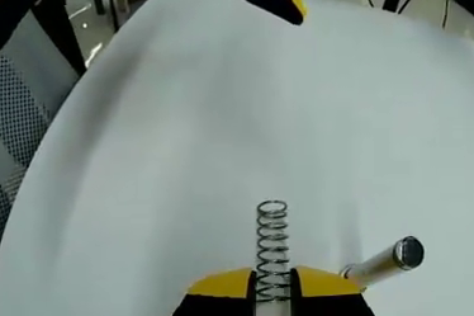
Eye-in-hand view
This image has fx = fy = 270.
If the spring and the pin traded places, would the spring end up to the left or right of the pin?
Right
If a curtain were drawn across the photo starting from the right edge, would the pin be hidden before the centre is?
Yes
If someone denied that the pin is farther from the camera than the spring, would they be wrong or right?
Right
